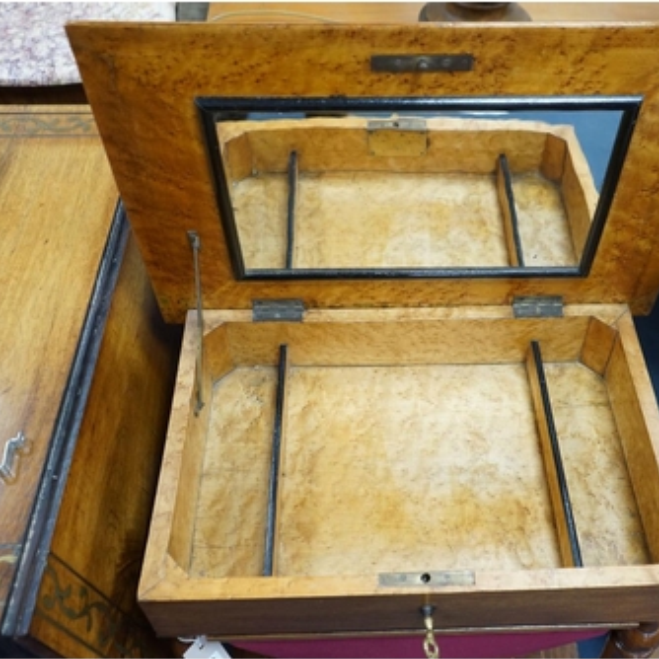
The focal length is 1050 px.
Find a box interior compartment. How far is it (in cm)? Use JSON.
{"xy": [415, 452], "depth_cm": 91.2}
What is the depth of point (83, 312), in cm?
85.6
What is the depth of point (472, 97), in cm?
76.6
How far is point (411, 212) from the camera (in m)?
1.05
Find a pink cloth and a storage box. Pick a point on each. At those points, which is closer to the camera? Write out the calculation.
Pink cloth: at (18, 42), depth: about 142.5 cm
Storage box: at (413, 318), depth: about 91.5 cm
Depths: 91.5 < 142.5
Answer: storage box
